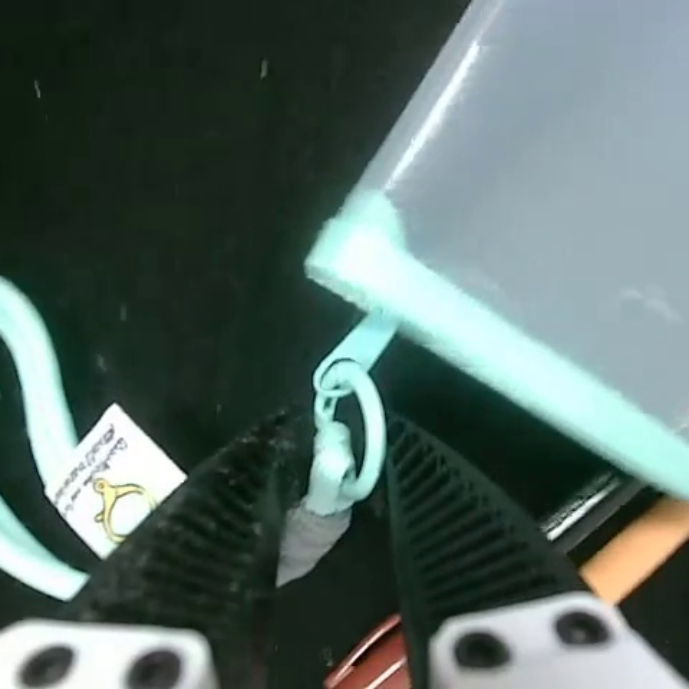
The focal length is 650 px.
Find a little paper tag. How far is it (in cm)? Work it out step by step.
Pixel: (118, 477)
Edge pixels: (68, 522), (151, 439)
Apparent size = sqrt((151 - 68)^2 + (522 - 439)^2) = 117 px
Actual size ≈ 2.7 cm
Distance = focal length * actual size / apparent size = 650 * 2.7 / 117 = 15.0 cm
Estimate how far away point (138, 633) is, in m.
0.07
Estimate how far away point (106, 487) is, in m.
0.16
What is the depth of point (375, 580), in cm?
16.9
